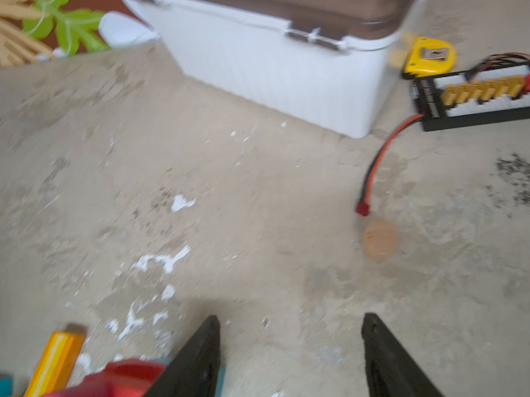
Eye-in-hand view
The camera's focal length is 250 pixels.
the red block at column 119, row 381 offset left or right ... left: 4 inches
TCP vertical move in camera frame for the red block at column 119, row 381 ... down
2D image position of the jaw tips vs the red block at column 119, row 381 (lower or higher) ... higher
